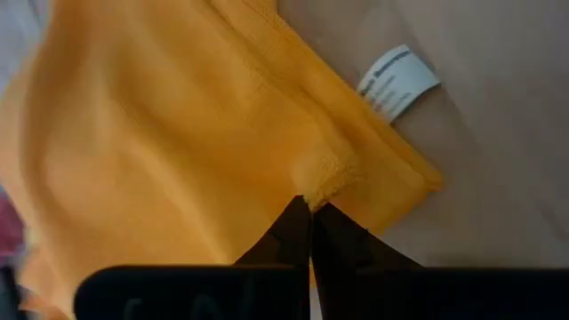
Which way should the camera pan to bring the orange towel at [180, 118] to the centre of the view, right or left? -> left
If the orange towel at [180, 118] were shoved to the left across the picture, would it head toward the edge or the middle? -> the edge
